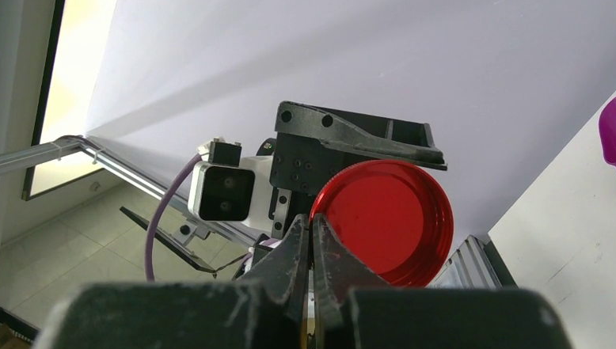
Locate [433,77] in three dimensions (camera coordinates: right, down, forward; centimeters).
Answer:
(24.3, -18.7, 65.7)

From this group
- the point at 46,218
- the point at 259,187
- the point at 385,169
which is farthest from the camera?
the point at 46,218

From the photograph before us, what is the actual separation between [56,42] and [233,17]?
6.519 feet

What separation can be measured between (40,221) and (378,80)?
345.3cm

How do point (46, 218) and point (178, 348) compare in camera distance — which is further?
point (46, 218)

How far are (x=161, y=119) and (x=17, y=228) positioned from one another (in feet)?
9.49

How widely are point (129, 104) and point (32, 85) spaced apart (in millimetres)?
1831

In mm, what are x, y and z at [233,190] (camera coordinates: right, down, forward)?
(-57, 12, 266)

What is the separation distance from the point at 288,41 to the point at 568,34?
50.7 centimetres

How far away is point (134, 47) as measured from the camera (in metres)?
0.77

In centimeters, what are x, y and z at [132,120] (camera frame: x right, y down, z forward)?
(-42.5, -13.0, 83.6)

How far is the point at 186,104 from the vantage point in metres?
0.79

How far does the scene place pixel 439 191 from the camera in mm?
152

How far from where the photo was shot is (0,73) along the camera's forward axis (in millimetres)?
1788

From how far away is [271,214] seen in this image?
268 millimetres

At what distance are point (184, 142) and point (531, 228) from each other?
0.74 m

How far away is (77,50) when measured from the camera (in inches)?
87.21

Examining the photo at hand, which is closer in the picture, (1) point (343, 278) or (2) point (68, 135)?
(1) point (343, 278)

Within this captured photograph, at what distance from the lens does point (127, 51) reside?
0.78 meters

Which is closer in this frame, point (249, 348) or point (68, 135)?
point (249, 348)

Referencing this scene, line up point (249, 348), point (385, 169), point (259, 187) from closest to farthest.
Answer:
point (249, 348) < point (385, 169) < point (259, 187)

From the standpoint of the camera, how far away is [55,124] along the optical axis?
237.6 centimetres

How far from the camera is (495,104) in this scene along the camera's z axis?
64.8 centimetres
